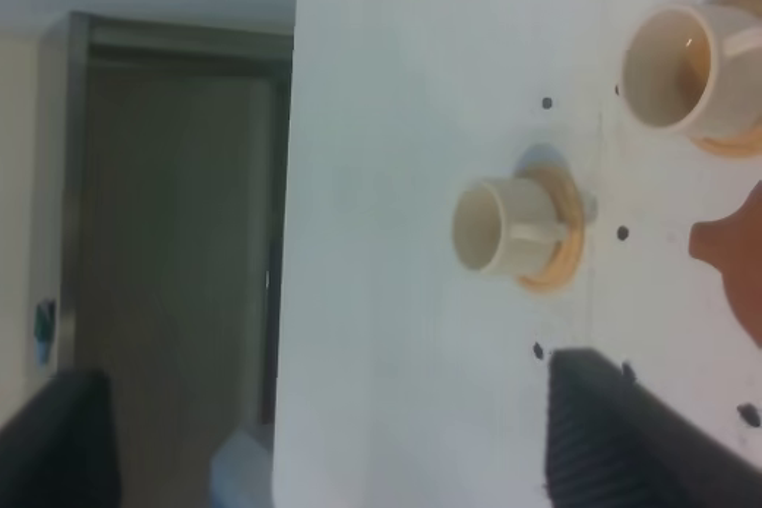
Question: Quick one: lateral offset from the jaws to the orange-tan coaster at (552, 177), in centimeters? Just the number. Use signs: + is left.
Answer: -14.7

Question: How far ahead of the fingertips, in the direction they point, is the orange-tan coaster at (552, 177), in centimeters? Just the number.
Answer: 34.4

